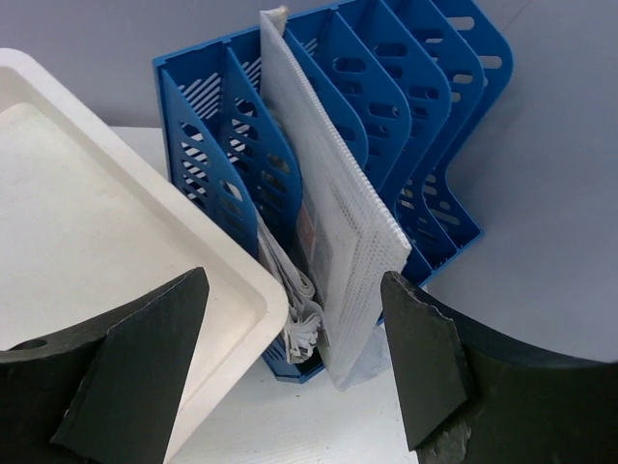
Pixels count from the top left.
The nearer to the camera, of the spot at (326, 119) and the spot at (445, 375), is the spot at (445, 375).
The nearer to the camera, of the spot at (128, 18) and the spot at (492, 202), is the spot at (128, 18).
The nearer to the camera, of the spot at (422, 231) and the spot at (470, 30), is the spot at (470, 30).
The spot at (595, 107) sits 37.8 cm from the camera.
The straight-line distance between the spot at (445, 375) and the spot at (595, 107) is 42.5 cm.
